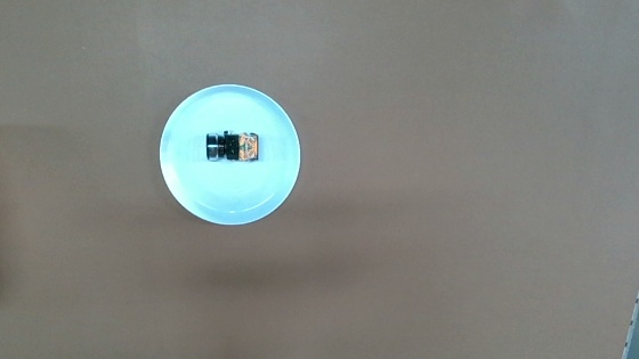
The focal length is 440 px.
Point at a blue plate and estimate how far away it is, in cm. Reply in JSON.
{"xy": [224, 192], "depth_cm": 61.2}
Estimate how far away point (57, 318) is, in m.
0.65
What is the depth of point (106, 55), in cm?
55.5
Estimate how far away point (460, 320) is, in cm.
70.0
